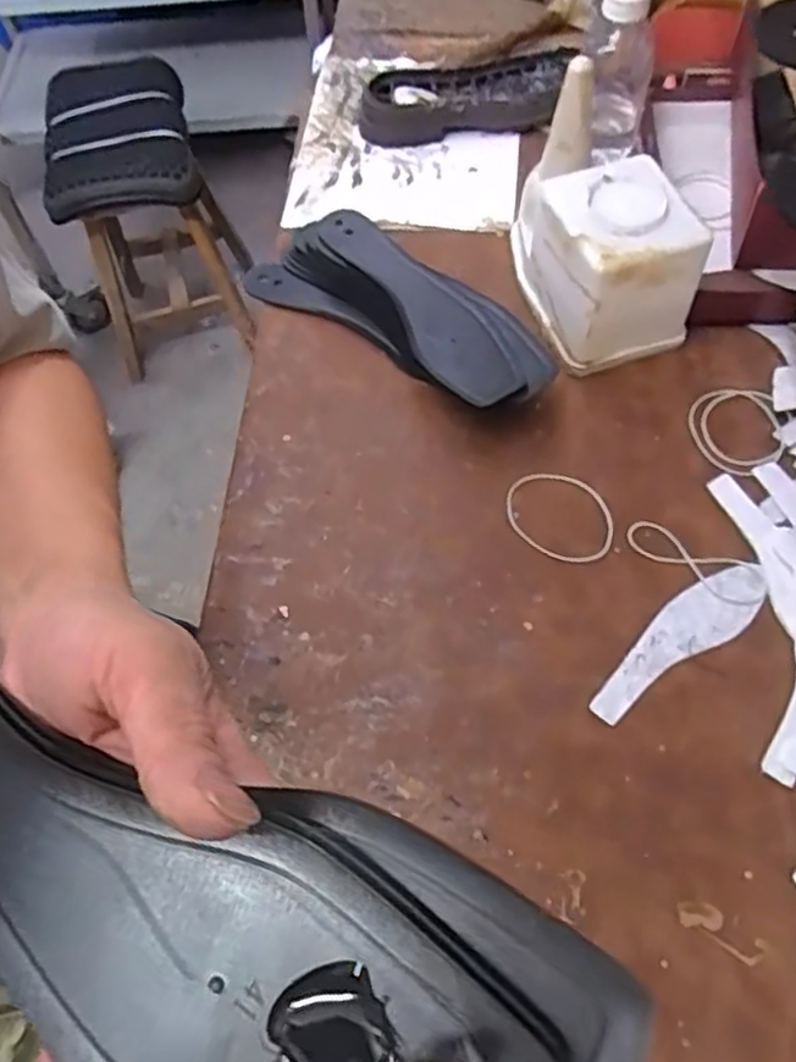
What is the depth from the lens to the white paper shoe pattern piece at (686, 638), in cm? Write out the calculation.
Opposite edges: (588, 708), (764, 579)
Physical span across the line of sight: about 15.3 cm
Apparent span = sqrt((764 - 588)^2 + (708 - 579)^2) = 218 px
Focal length: about 760 px
Distance = focal length * physical span / apparent span = 760 * 15.3 / 218 = 53.3 cm
